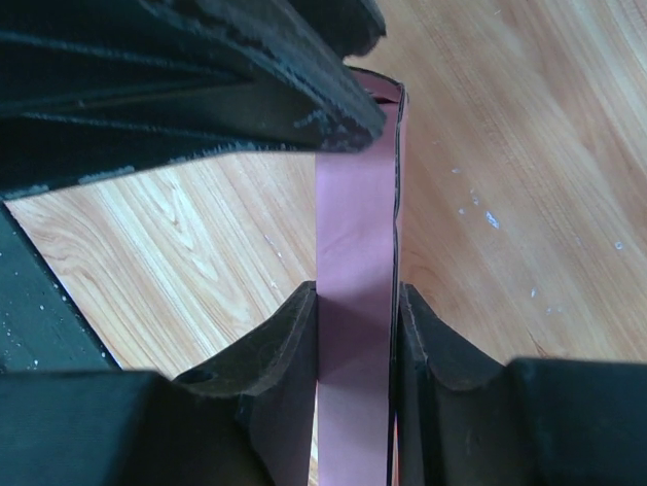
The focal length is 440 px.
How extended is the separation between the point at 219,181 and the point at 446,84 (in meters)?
0.114

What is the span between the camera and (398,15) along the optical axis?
182 mm

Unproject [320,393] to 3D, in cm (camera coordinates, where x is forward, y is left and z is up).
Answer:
(13.2, 0.1, -4.5)

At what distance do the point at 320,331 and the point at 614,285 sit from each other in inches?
5.42

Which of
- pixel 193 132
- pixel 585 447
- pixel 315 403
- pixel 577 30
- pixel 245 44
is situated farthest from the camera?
pixel 577 30

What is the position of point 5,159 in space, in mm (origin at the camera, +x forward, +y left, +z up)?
(77, 53, 14)

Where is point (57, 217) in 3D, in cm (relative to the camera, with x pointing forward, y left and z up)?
(24.3, 14.1, 1.3)

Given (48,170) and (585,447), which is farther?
(48,170)

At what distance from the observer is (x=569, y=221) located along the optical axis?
0.181 metres

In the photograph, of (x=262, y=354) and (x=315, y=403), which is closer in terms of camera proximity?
(x=262, y=354)

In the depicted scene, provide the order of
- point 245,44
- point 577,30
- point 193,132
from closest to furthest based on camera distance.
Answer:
point 245,44 → point 193,132 → point 577,30

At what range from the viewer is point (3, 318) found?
26.3cm

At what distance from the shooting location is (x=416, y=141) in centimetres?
19.0

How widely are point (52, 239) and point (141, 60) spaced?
218mm

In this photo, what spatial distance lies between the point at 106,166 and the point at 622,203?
0.618 feet

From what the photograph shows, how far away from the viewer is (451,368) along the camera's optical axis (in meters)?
0.076

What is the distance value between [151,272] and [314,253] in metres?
0.089

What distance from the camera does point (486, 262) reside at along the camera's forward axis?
19.3 centimetres

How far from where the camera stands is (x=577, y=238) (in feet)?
0.596

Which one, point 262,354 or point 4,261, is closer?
point 262,354

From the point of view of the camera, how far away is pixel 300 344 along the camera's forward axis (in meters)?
0.097

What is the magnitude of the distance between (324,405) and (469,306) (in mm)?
96

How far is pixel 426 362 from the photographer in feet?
0.259
